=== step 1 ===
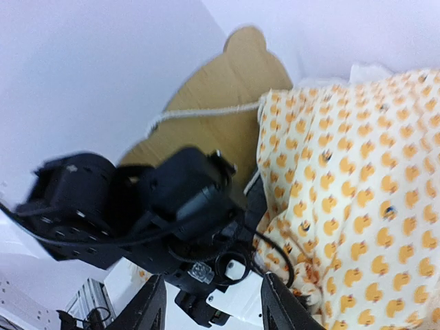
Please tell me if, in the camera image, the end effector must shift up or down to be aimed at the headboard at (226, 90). up
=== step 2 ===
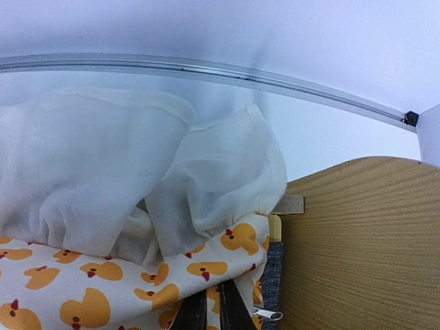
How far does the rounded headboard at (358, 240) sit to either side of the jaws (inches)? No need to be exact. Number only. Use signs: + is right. +2
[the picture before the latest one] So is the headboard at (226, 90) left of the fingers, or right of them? right
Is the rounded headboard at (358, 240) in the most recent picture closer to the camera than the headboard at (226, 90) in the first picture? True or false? True.
